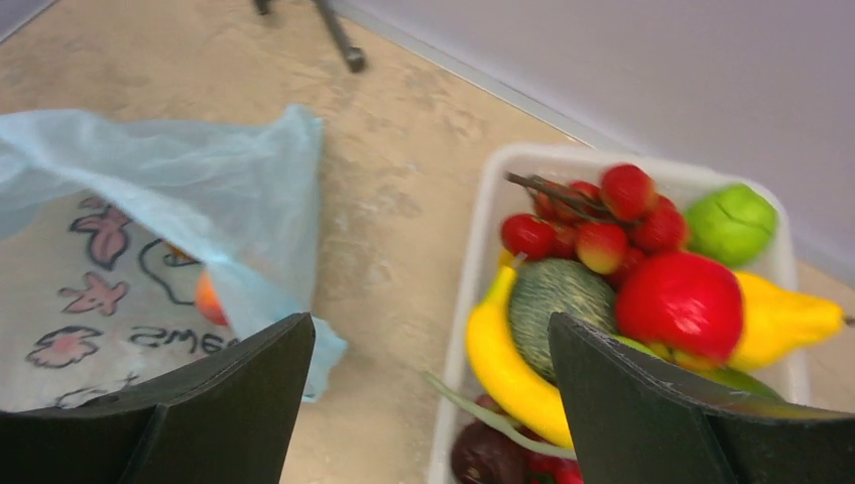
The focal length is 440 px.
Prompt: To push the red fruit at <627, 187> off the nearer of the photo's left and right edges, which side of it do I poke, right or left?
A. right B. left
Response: B.

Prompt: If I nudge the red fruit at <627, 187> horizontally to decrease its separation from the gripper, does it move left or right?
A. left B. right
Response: A.

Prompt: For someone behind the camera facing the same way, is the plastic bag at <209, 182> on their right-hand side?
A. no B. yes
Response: A.

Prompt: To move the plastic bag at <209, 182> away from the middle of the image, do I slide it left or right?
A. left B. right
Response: A.

